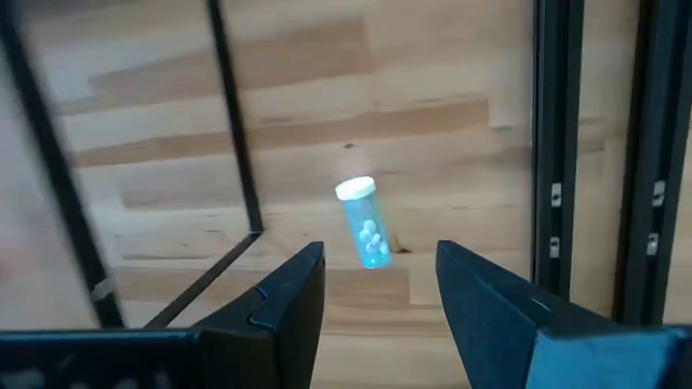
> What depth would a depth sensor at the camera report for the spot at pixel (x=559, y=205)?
Looks like 0.227 meters.
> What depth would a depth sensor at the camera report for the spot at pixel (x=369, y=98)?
Looks like 0.252 meters.
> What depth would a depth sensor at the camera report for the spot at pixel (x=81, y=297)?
Looks like 0.353 meters.
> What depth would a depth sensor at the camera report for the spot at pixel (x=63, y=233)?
Looks like 0.334 meters.
